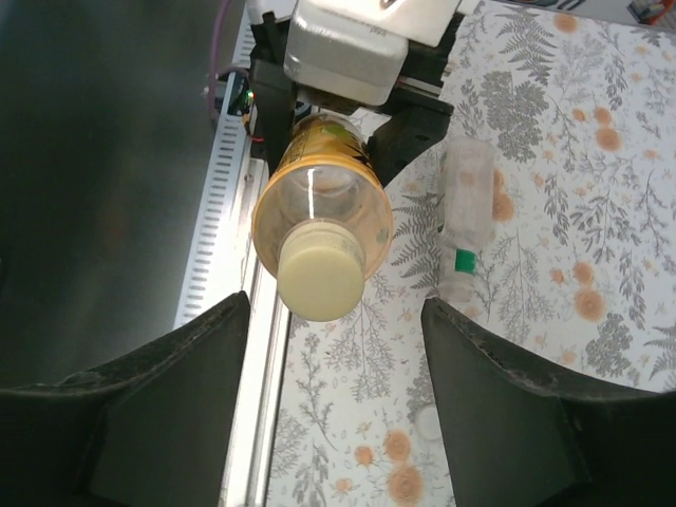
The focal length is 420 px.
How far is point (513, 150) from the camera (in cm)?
59.4
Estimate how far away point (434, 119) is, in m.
0.207
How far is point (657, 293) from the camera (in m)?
0.553
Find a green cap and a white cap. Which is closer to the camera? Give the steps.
Green cap: pixel (466, 259), depth ≈ 48.0 cm
White cap: pixel (320, 274), depth ≈ 13.6 cm
Depths: 13.6 < 48.0
Closer to the camera: white cap
